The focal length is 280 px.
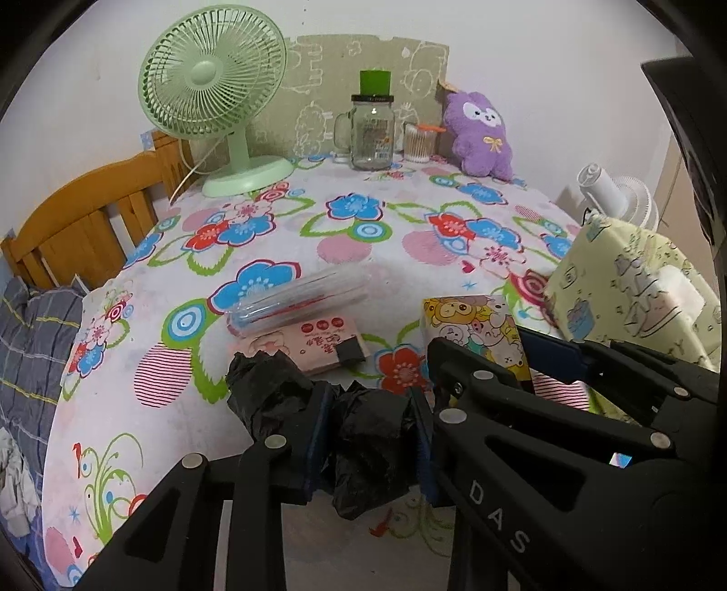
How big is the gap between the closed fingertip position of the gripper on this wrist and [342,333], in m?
0.064

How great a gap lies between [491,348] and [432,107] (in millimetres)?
593

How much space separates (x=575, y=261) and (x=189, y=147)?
0.681 m

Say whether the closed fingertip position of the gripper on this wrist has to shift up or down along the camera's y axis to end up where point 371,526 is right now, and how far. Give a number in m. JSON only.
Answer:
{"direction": "down", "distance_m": 0.069}

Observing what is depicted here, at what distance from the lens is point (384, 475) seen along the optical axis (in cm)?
8.8

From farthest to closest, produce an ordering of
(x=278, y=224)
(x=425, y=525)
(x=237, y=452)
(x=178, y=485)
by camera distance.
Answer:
(x=278, y=224), (x=237, y=452), (x=425, y=525), (x=178, y=485)

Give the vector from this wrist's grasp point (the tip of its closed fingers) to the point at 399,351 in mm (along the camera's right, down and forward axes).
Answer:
(22, -12, 56)

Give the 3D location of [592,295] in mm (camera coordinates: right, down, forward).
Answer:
(165, -16, 156)

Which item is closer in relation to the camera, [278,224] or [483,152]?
[278,224]

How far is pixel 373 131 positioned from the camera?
385 mm

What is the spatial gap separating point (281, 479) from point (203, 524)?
0.085 feet

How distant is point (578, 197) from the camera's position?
2.191ft

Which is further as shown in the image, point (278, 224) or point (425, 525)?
point (278, 224)

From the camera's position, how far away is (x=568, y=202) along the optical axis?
0.681 m

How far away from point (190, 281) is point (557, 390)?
0.331 m

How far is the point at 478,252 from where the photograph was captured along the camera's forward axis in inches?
10.65

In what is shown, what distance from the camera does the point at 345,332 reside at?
0.188m

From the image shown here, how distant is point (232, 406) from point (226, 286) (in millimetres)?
142

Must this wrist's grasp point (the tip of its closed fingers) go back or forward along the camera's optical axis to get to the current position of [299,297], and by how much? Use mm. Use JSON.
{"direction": "forward", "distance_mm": 60}

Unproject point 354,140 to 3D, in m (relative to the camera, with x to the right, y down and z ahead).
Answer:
(-0.020, -0.295, 0.400)

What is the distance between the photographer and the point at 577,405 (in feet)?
0.498

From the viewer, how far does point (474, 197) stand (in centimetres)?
37.9

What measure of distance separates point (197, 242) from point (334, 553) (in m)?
0.334

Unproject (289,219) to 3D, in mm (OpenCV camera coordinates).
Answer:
(-93, -118, 313)

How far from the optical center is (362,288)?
22.8 centimetres

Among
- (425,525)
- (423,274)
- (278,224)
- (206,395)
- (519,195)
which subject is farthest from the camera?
(519,195)

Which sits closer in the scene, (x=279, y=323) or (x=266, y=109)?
(x=279, y=323)
